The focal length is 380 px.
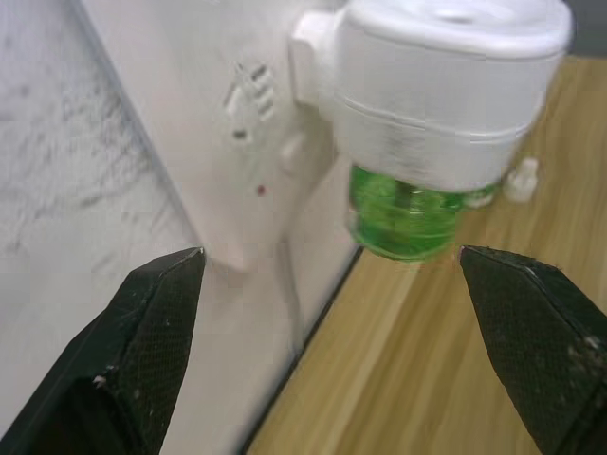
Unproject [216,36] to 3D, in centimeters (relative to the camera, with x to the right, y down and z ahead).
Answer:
(-2.1, -4.8, 9.5)

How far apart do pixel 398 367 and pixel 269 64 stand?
0.252 m

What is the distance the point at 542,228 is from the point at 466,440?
0.206m

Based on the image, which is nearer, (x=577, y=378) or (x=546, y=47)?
(x=577, y=378)

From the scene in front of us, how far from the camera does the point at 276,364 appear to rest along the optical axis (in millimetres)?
271

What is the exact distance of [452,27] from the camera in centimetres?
8.7

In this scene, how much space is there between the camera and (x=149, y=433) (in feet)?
0.214

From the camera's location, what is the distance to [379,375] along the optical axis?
286 mm

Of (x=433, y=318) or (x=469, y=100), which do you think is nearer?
(x=469, y=100)

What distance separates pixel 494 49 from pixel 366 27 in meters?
0.031

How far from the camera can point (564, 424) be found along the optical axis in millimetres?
64

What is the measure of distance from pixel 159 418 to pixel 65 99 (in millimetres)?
76

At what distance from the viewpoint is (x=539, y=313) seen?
0.070 meters

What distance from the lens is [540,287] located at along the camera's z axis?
71 millimetres

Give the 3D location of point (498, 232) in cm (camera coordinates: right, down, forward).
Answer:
(18.8, 0.7, 35.2)

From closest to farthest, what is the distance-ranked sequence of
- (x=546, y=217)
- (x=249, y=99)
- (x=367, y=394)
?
(x=249, y=99) < (x=367, y=394) < (x=546, y=217)

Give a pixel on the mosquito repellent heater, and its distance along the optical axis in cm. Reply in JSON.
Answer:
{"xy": [441, 96], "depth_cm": 9.1}

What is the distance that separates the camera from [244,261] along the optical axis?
14.3cm
